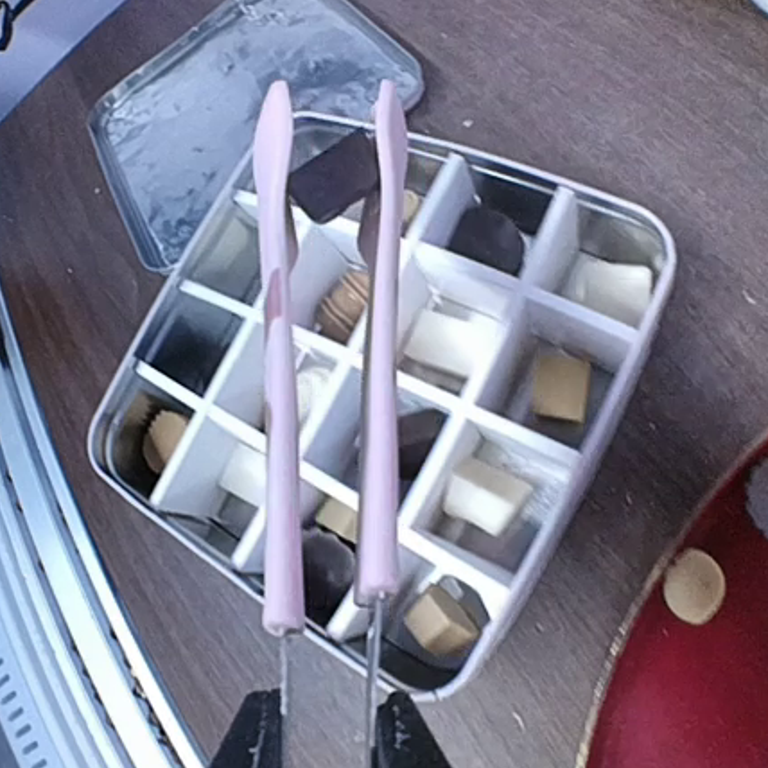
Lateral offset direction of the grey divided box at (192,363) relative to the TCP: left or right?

left

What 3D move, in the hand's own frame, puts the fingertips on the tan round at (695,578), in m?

right: 0.13, down: 0.04, forward: 0.07

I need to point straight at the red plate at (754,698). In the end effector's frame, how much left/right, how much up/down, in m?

right: 0.16, down: 0.09

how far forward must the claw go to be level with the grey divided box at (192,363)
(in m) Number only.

0.20

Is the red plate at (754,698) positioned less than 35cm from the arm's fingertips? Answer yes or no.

yes

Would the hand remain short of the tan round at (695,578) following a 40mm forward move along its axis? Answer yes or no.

yes

